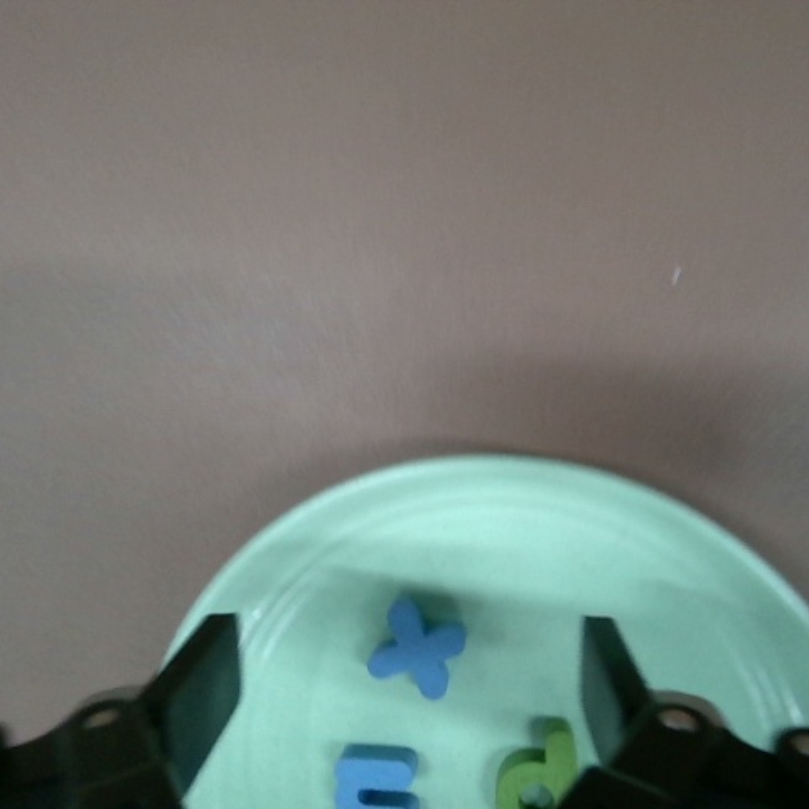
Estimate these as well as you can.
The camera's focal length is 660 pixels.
Ignoring sideways offset, the green plate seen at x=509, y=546 is ahead of the fingertips along the approach axis by 0.027 metres.
To face the green plate head-on, the hand should translate 0.027 metres to the right and 0.021 metres up.
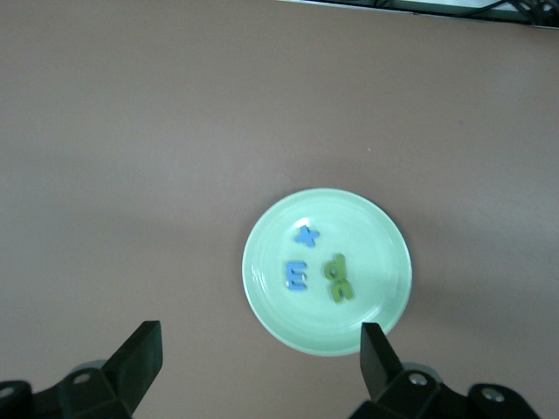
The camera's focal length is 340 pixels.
Ignoring sideways offset, the green plate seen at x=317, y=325 is ahead of the fingertips along the approach axis by 0.256 metres.
